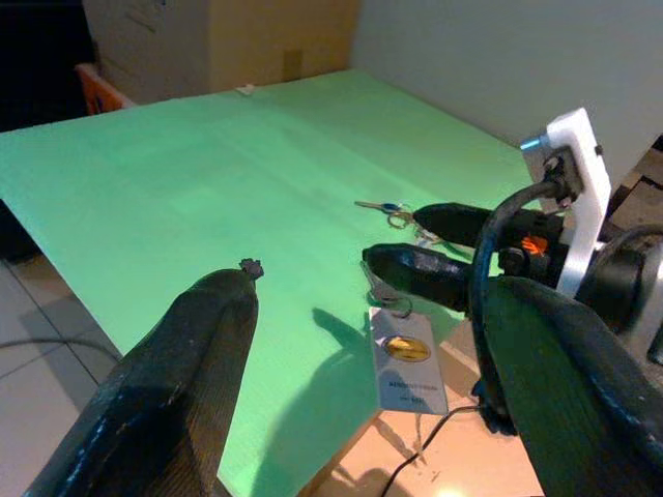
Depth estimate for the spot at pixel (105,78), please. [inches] 30.2 in.
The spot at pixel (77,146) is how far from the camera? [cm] 43.0 cm.
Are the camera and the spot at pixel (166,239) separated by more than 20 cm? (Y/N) Y.
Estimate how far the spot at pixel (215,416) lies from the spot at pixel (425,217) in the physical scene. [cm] 24.1 cm.
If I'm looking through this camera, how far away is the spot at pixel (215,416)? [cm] 7.3 cm.
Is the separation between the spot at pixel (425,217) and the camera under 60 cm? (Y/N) Y.
